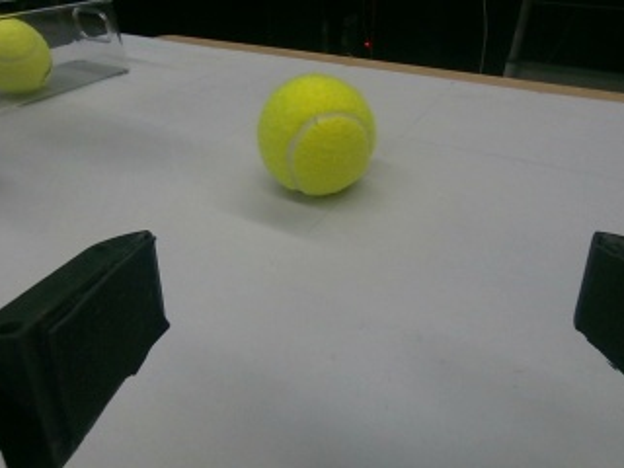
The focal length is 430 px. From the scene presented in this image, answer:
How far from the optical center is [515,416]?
0.460ft

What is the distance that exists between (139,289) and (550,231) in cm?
21.2

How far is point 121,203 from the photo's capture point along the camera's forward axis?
25.6 cm

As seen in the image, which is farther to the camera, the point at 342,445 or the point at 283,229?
the point at 283,229

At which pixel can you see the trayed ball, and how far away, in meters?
[8, 53], 0.364 meters

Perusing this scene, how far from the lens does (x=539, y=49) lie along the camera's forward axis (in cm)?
137.9

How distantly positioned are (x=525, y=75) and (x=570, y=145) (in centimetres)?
136.6

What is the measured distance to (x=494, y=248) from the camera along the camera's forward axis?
0.210 metres

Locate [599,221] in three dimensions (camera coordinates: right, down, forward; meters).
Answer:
(0.159, -0.007, 0.225)

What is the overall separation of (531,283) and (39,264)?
0.775 feet

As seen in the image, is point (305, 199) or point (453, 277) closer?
point (453, 277)

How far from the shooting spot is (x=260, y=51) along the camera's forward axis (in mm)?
530

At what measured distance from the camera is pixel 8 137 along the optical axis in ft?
1.110

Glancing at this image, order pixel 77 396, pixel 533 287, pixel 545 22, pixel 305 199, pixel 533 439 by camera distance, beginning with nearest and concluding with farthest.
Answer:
pixel 77 396, pixel 533 439, pixel 533 287, pixel 305 199, pixel 545 22

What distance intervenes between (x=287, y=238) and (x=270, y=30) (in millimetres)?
1449

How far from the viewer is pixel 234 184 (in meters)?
0.270

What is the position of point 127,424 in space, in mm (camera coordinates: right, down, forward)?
(-62, 64, 145)

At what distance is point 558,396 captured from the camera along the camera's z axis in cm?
14.5
